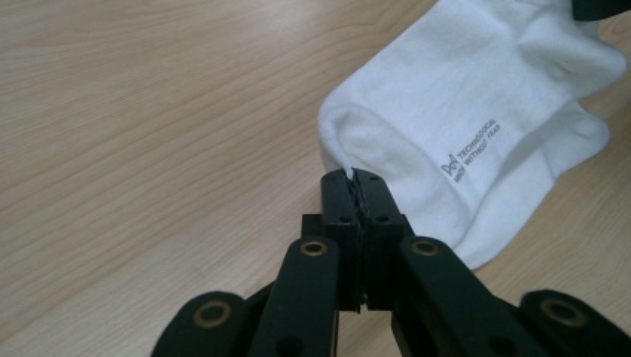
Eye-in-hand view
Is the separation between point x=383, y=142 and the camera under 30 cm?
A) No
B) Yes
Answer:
B
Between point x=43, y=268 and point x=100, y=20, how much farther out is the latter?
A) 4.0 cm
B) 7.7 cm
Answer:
B
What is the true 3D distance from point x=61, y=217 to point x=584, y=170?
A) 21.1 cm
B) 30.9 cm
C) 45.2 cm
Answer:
B
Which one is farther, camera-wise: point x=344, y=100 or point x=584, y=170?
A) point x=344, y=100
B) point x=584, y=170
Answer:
B
